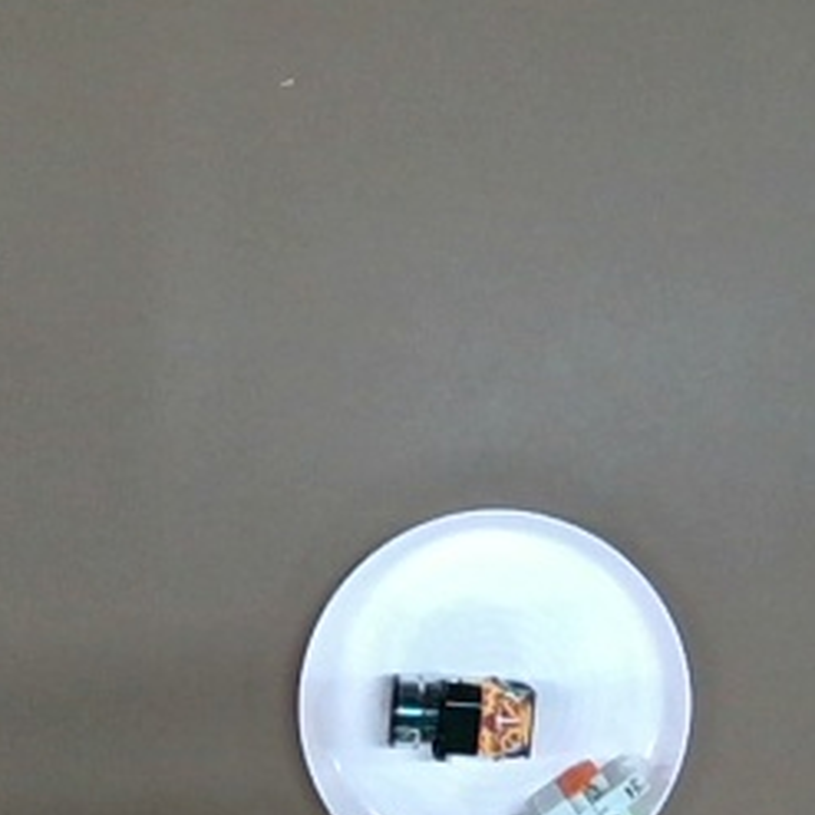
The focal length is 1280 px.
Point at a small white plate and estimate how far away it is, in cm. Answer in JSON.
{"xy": [513, 595], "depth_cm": 61.1}
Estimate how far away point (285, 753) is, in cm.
61.3
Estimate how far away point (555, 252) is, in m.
0.610
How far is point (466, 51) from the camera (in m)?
0.606
